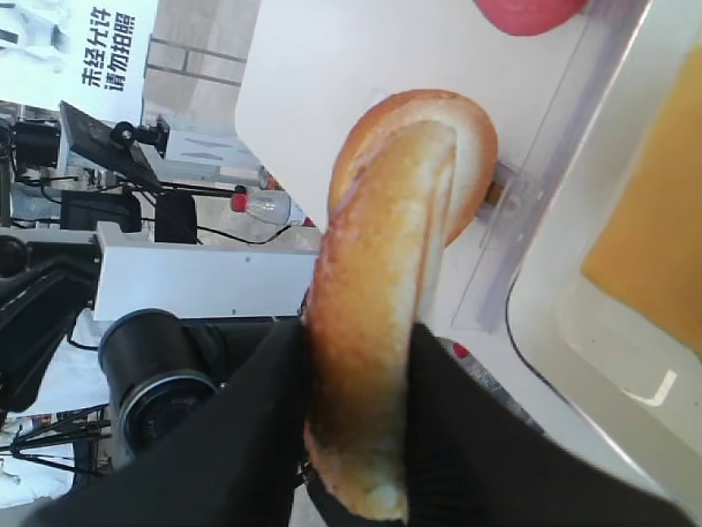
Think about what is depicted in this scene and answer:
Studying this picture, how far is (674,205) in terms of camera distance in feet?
0.617

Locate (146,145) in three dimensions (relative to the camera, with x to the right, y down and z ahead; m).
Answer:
(-0.438, -0.253, 1.206)

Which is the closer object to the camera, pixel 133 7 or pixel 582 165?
pixel 582 165

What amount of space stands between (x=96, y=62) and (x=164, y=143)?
5.635ft

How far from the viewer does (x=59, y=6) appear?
2376 mm

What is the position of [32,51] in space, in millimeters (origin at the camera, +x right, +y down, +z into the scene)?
(-1367, -912, 2410)

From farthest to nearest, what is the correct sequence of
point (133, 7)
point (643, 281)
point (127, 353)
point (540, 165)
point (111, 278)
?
point (133, 7)
point (111, 278)
point (127, 353)
point (540, 165)
point (643, 281)

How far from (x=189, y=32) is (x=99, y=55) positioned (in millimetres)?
539

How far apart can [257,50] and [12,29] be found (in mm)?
2289

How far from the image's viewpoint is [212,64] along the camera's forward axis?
3.019 m

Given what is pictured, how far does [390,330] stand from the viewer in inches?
4.01

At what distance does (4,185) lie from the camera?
1.470m

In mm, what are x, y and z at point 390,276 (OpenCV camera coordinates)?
(7, 2, 102)

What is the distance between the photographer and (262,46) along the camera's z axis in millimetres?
606

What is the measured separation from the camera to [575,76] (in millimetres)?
277

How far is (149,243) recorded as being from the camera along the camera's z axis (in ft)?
3.024

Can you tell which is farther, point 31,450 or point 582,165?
point 31,450

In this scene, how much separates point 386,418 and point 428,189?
4.3 centimetres

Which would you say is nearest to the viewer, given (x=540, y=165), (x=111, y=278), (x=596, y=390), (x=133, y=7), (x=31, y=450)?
(x=596, y=390)

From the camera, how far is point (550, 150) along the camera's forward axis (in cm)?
28.6

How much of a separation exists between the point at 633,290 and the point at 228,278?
2.777 ft

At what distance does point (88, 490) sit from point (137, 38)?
2.897 m
